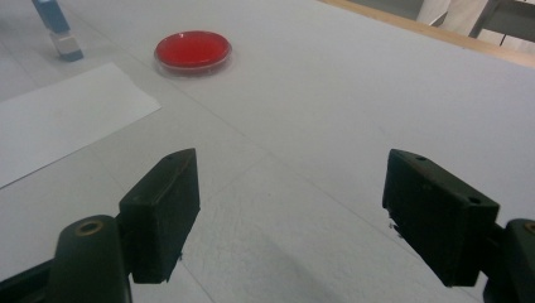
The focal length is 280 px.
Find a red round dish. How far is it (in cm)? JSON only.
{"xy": [193, 52], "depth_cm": 28.0}
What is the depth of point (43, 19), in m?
0.265
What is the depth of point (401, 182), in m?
0.089
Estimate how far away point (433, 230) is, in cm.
7.5
